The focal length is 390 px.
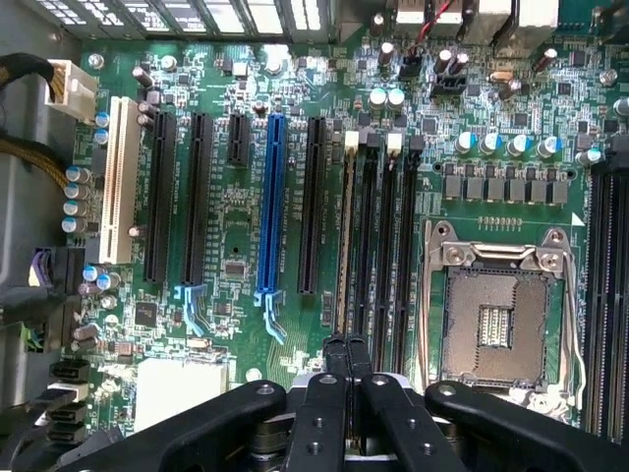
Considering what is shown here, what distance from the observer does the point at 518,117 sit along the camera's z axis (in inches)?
7.69

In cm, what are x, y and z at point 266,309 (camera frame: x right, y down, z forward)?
(-2.3, 3.4, 18.9)

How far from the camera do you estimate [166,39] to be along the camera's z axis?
21.1cm

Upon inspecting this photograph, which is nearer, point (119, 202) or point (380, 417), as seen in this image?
point (380, 417)

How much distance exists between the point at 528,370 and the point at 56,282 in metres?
0.240

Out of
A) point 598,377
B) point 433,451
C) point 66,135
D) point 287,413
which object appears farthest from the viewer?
point 66,135

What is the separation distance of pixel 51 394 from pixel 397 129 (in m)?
0.223

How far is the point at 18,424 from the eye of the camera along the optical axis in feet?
0.633

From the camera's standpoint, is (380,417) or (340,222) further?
(340,222)

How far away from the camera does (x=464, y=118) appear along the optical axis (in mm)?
198

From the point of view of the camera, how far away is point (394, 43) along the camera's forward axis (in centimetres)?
20.1

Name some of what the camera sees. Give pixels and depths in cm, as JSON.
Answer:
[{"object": "ram", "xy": [346, 237], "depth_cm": 19.9}, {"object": "motherboard", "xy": [236, 227], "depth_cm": 20.5}, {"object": "CPU socket", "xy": [497, 316], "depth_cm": 19.2}]

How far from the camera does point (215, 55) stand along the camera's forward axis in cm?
20.8

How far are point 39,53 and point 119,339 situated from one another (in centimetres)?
15.4

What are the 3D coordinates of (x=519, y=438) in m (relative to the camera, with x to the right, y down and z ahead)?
(0.045, 0.043, 0.084)

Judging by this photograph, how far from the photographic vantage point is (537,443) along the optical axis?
0.080m

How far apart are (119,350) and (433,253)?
0.174 meters

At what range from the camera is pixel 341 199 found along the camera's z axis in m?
0.201
